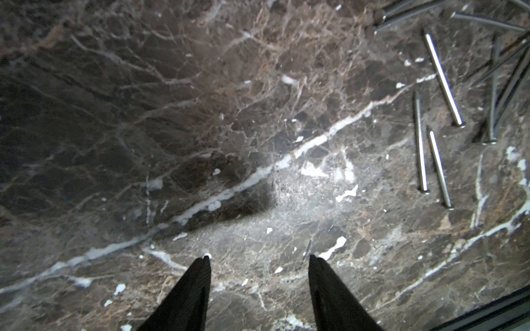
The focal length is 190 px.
- To center the nail near (459, 123) on the gripper's axis, what sideways and vertical motion is required?
[a] 14.7cm to the left; 4.9cm up
[b] 14.7cm to the right; 4.9cm down
[c] 14.7cm to the right; 4.9cm up
[d] 14.7cm to the left; 4.9cm down
- [c] 14.7cm to the right; 4.9cm up
- What advance is still needed to bring the fingertips level with the nail near (459, 123)?
[a] 7.2cm
[b] 11.5cm
- [a] 7.2cm
